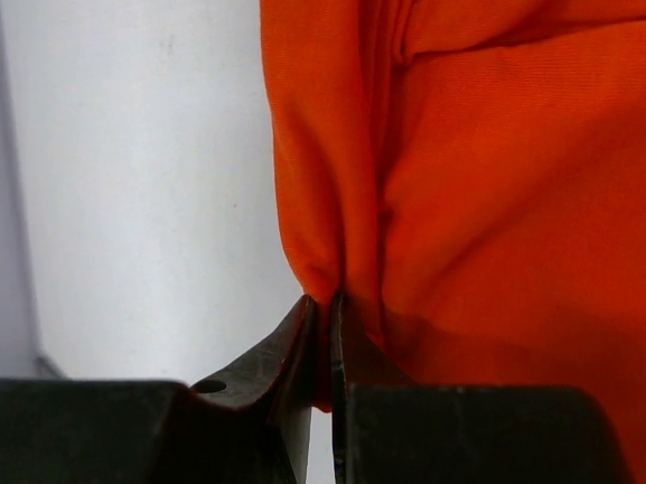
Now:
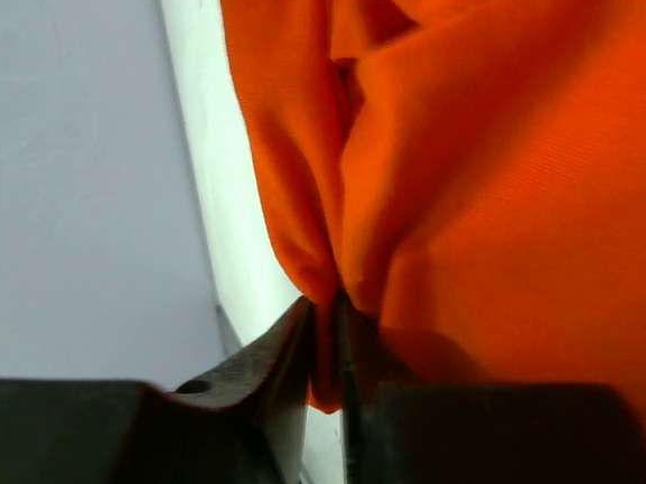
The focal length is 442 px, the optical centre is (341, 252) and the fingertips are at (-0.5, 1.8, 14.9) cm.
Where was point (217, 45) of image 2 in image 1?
[122, 41]
